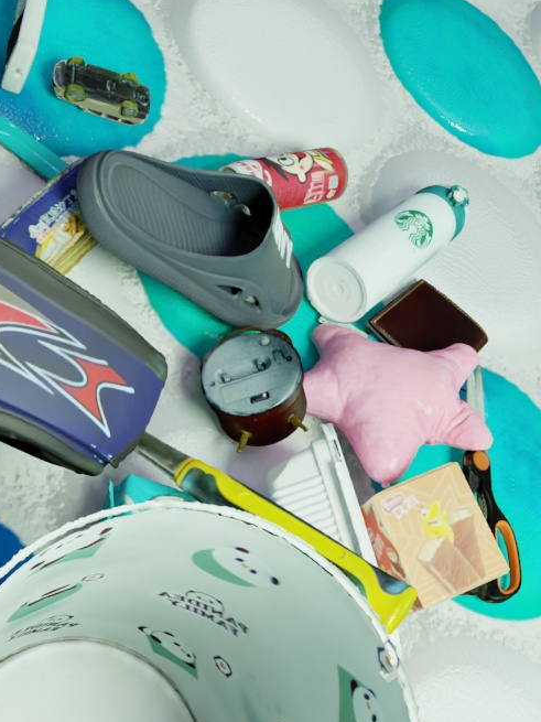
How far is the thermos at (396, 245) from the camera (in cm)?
98.4
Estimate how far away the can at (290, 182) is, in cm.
96.0
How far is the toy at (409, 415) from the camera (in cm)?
86.6
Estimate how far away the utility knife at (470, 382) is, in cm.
96.2
